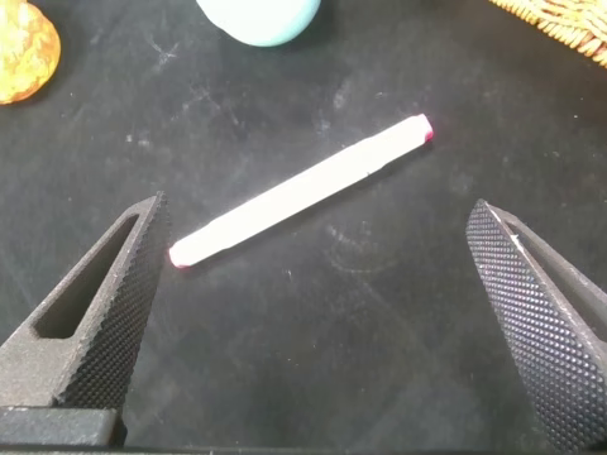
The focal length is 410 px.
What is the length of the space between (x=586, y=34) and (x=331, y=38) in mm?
125

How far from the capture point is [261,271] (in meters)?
0.23

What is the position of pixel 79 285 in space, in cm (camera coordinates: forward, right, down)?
(9.0, -5.0, 1.3)

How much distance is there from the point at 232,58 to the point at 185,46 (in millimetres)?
36

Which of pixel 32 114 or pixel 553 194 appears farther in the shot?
pixel 32 114

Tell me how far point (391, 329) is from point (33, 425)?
6.70 inches

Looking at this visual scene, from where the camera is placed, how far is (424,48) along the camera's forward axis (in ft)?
0.74

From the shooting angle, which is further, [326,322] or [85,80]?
[85,80]

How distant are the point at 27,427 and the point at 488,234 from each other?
0.11 metres

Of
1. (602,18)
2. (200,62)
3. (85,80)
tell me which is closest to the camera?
(602,18)

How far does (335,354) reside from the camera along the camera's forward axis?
21.1 cm

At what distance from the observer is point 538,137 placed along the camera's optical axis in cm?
20.5

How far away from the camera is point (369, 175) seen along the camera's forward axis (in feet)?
0.73

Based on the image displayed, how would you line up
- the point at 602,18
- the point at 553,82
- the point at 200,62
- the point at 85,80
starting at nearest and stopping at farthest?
1. the point at 602,18
2. the point at 553,82
3. the point at 200,62
4. the point at 85,80

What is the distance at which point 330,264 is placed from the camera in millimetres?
219

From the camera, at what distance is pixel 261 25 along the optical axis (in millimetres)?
224

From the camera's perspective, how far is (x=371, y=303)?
0.21 m

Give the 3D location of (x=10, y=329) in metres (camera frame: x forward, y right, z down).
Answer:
(0.260, -0.193, 0.067)

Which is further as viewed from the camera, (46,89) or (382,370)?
(46,89)

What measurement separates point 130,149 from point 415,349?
208 mm

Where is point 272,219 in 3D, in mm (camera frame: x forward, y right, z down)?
(223, -17, -4)

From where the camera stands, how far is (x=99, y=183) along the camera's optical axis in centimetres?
26.3

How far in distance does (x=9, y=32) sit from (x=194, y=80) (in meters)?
0.12
